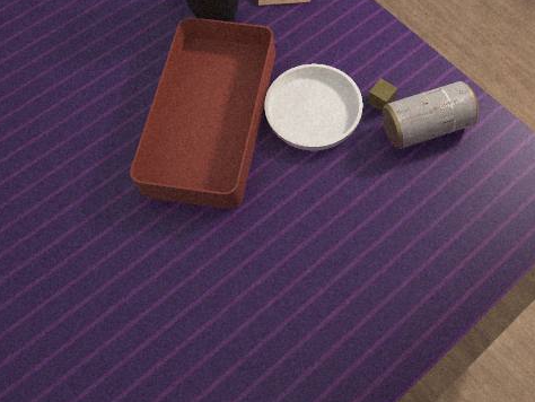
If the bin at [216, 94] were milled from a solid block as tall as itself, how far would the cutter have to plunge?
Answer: 4.5 centimetres
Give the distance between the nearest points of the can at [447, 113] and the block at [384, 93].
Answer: 1.0 centimetres
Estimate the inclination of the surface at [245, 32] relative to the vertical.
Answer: 0°
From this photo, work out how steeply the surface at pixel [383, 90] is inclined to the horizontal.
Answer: 1°
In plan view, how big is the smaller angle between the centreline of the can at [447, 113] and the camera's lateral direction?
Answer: 18°
